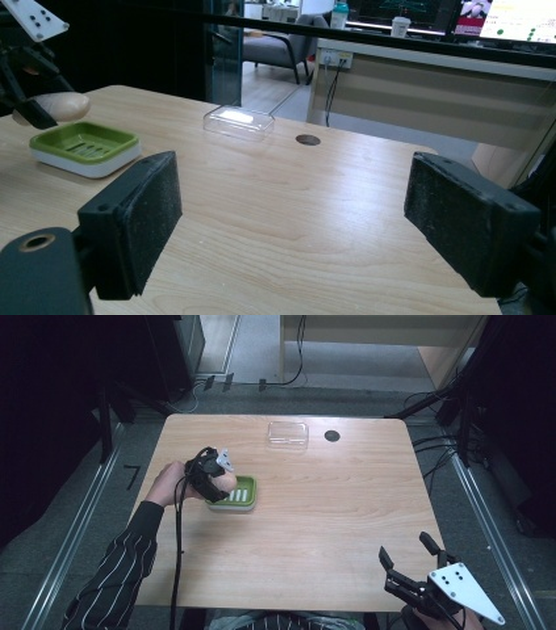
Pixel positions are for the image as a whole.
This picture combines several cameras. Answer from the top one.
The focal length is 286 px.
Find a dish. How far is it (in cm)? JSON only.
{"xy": [86, 145], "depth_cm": 44.9}
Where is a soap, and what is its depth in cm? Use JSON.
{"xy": [62, 105], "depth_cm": 36.4}
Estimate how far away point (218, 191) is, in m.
0.38
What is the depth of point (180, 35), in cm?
134.1
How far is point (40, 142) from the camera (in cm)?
40.0
